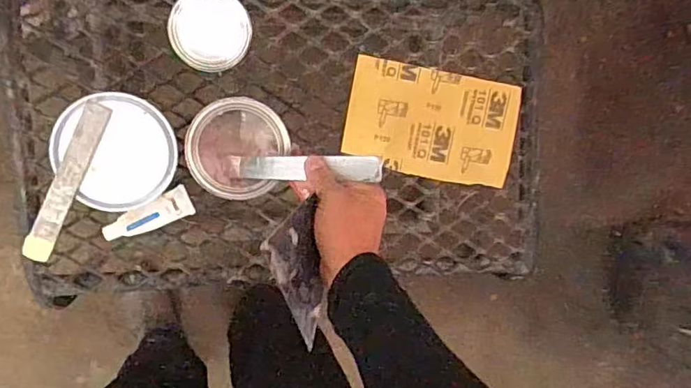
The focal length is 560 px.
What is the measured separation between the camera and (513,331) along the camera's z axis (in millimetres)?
1310

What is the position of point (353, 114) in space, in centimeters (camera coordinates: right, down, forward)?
(1.0, -10.2, 72.2)

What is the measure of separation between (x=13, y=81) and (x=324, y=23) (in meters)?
0.366

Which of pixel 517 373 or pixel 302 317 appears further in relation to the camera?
pixel 517 373

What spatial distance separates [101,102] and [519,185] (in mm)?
526

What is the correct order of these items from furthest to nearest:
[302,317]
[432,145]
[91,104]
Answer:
[432,145]
[91,104]
[302,317]

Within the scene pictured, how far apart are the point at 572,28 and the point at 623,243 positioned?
52.4cm

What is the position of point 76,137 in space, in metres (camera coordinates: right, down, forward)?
(-0.278, -0.058, 0.579)

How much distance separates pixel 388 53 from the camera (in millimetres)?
715

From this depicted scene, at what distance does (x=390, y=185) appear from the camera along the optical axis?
0.744 m

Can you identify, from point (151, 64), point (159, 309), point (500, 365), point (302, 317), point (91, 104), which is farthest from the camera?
point (500, 365)

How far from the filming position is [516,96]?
733mm

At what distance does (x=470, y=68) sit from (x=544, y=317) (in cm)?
79.8

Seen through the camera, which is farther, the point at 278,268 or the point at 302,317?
the point at 302,317

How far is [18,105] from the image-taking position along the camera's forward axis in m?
0.645

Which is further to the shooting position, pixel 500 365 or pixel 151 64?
pixel 500 365

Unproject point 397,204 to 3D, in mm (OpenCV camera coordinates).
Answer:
(70, 14, 750)

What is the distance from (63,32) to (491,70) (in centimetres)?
52.3

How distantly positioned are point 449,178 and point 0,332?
38.46 inches

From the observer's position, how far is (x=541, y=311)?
131.2 centimetres

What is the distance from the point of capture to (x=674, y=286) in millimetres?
1203

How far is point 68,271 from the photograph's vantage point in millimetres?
679

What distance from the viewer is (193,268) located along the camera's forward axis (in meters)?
0.714
